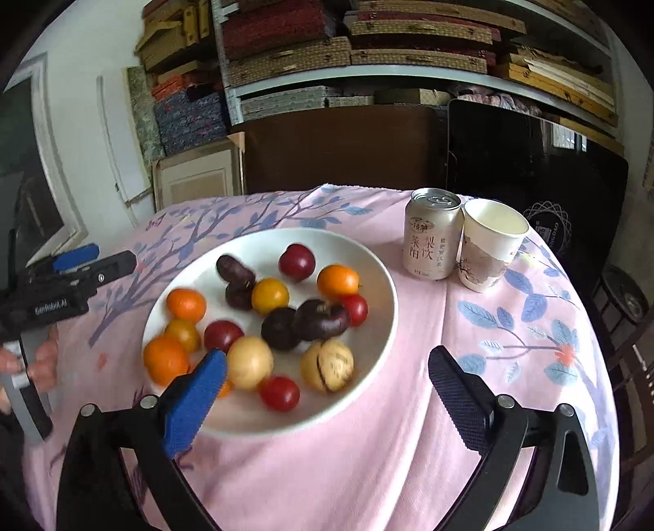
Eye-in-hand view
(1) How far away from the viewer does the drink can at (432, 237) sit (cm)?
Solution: 23.1 cm
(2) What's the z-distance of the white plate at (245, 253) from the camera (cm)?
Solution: 31.3 cm
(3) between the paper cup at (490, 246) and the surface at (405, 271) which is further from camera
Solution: the surface at (405, 271)
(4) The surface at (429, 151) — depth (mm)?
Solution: 818 mm
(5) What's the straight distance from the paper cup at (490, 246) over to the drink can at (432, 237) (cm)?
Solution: 5.9 cm
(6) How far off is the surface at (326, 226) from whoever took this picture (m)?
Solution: 0.367 m
